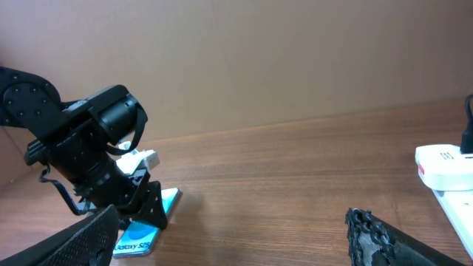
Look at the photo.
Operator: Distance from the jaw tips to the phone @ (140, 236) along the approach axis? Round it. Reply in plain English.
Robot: Only counting the approach direction, the phone @ (140, 236) is forward of the fingertip plane by 0.20 meters.
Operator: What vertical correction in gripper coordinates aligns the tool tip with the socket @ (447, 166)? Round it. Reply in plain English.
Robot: The TCP, moving up or down in gripper coordinates to center on the socket @ (447, 166), needs to go 0.07 meters down.
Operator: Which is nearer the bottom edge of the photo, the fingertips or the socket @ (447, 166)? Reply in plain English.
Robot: The fingertips are closer to the bottom edge than the socket @ (447, 166).
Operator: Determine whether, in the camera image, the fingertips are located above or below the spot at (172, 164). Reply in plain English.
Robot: In the camera image, the fingertips are below the spot at (172, 164).
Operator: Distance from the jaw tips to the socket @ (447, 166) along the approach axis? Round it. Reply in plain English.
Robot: Only counting the approach direction, the socket @ (447, 166) is forward of the fingertip plane by 0.15 meters.
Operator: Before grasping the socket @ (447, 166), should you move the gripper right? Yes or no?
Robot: yes
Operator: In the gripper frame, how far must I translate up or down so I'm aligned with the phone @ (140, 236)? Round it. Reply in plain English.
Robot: The gripper's vertical error to the phone @ (140, 236), expressed in its own frame, is 0.23 meters down.
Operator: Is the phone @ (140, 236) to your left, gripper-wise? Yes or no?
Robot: yes
